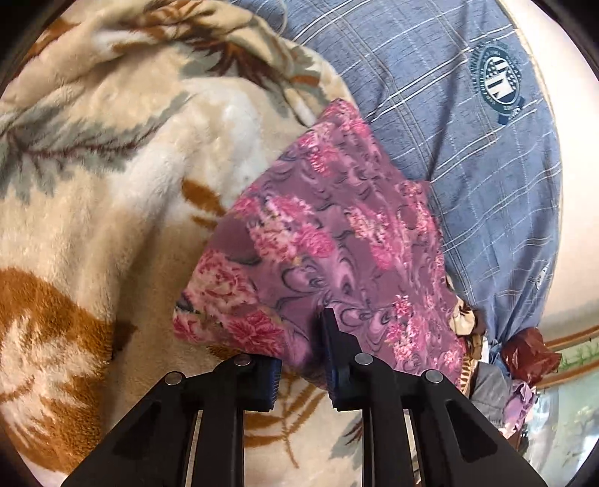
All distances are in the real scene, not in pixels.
The distance separating the spot at pixel (484,184) and the spot at pixel (306,224) is roughly 39.8 centimetres.
Measured from the camera, the spot at pixel (251,217) is 12.2 centimetres away.
Along the optical axis, the spot at pixel (243,116) is offset behind the spot at pixel (347,337) by 3.9 centimetres.
The spot at pixel (347,337) and the spot at pixel (410,189) sit about 27.5 centimetres from each other.
The distance of the spot at pixel (205,204) from the spot at pixel (251,217) is about 2.8 centimetres.
The camera sees the spot at pixel (306,224) at a depth of 14.4 centimetres.
The z-distance from the camera to the spot at pixel (205,204) is 12.1 centimetres.
The estimated depth of the spot at pixel (410,189) from the camera is 29.7 centimetres.
